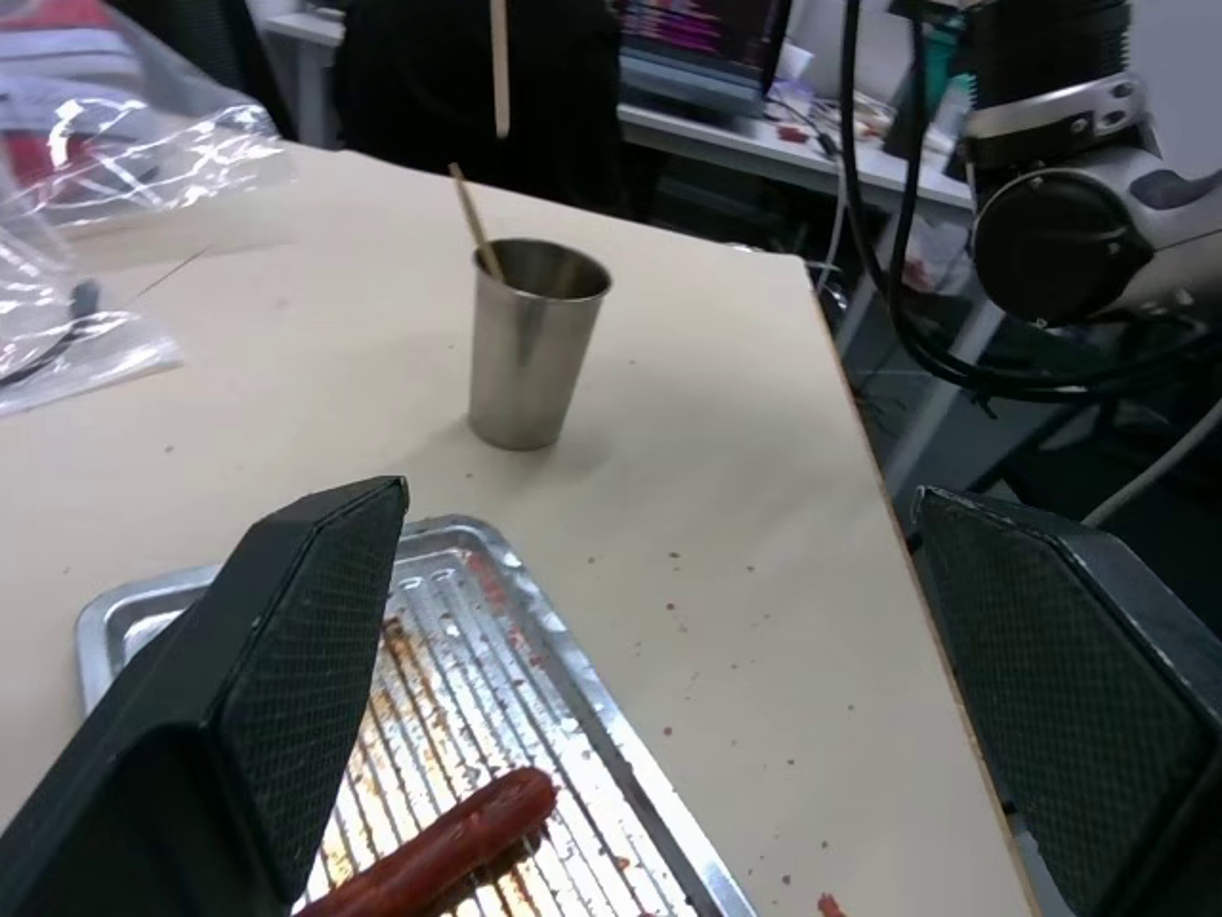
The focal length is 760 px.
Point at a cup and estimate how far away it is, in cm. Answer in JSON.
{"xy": [537, 348], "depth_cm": 33.7}
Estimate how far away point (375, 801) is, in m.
0.207
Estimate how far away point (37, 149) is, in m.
0.397
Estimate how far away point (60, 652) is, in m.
0.221
